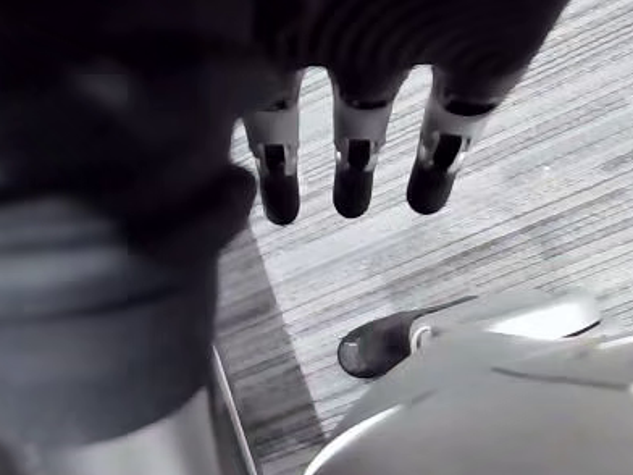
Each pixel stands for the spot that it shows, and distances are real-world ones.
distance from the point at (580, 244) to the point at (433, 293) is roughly 17 cm
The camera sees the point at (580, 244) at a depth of 54 cm.
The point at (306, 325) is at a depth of 60 cm.
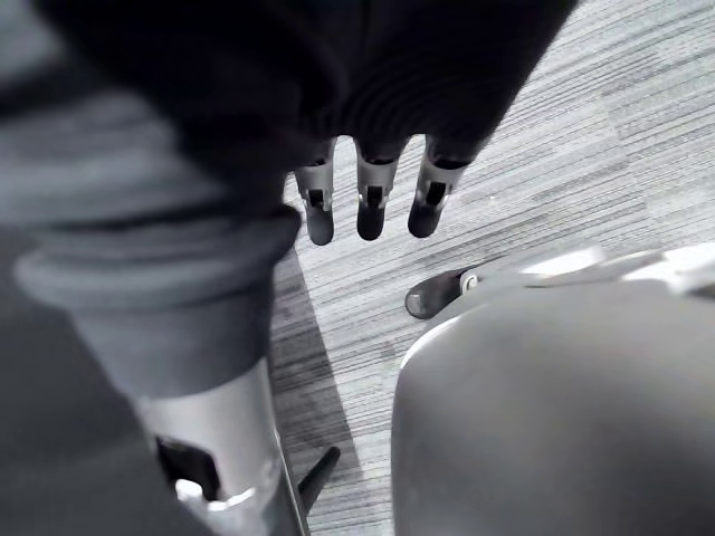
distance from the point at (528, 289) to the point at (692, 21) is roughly 66 cm
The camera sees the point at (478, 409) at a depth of 12 cm.
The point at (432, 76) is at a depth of 6 cm.
